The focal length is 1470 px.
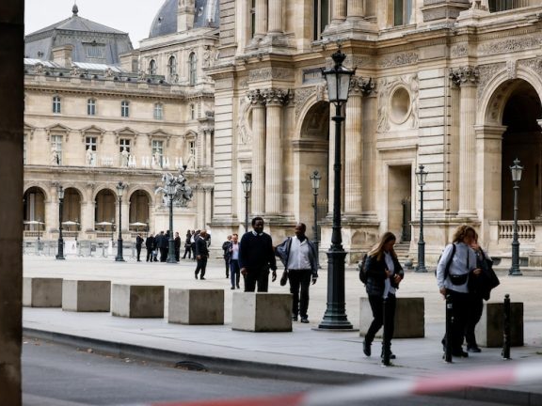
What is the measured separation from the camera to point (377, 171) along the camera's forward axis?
61.2m

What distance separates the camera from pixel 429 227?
5690cm

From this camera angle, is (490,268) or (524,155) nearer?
(490,268)

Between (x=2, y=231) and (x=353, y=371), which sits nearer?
(x=2, y=231)

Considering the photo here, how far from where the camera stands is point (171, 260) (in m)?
72.8

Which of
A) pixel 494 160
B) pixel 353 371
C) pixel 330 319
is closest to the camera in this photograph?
pixel 353 371

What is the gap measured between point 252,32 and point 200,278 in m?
22.1

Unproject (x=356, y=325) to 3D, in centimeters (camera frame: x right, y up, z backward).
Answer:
(155, -223, -2666)

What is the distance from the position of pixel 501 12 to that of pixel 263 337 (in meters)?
33.8

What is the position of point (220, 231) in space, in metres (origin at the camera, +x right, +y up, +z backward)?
(-2.40, -1.37, -69.94)

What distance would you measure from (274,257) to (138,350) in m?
7.34

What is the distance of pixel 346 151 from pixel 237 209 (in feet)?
30.3

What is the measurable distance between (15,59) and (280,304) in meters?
12.1

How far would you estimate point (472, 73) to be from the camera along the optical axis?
5553 cm

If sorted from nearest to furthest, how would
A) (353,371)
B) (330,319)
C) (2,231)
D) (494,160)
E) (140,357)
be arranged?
(2,231)
(353,371)
(140,357)
(330,319)
(494,160)

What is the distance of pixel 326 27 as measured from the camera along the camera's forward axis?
62592 millimetres

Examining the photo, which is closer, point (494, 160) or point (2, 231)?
point (2, 231)

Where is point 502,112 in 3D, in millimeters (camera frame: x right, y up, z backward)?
(8786, 3454, -55869)

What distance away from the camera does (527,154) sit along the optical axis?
202 feet

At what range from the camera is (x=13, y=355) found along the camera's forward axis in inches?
497

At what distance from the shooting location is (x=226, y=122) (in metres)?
69.8

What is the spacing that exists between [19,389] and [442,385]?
8.10 metres

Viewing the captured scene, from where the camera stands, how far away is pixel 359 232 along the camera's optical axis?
60560 millimetres
